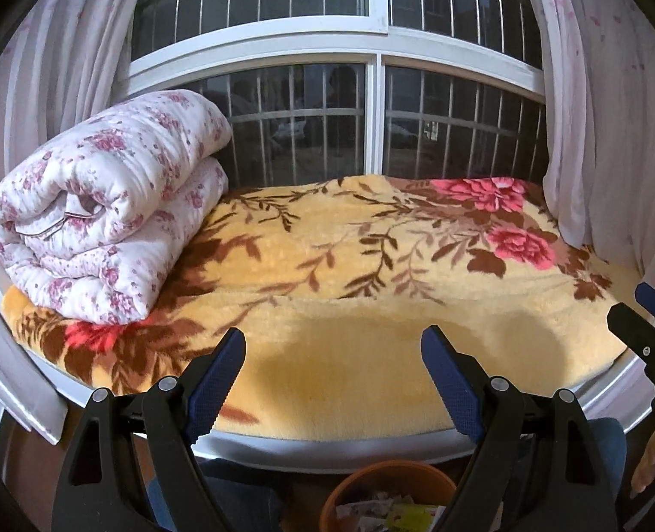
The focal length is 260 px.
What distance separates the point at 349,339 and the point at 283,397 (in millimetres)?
100

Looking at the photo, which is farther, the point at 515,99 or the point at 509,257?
the point at 515,99

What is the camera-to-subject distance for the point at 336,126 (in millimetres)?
789

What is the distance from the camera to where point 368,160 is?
740 mm

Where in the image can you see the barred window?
(375,121)

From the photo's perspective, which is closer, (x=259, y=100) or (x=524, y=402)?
(x=524, y=402)

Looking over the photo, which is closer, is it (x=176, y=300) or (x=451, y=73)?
(x=176, y=300)

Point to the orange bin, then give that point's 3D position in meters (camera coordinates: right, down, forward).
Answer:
(354, 481), at (0.043, 0.366, 0.336)

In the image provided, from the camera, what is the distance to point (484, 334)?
0.280 meters

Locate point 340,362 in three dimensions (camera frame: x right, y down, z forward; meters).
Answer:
(0.013, 0.101, 0.264)

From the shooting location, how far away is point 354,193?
2.266ft

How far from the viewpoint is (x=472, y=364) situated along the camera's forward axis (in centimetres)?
8.2

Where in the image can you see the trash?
(388,520)

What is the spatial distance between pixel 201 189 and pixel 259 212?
0.487 feet

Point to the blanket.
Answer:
(375,259)

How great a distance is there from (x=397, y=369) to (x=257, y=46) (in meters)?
0.777

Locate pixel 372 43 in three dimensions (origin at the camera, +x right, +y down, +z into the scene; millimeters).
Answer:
(111, -577, 497)

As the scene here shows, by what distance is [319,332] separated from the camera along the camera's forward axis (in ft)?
0.982

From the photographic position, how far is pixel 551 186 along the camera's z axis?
544 mm

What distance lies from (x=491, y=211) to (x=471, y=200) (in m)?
0.072

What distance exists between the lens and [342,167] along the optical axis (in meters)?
0.875
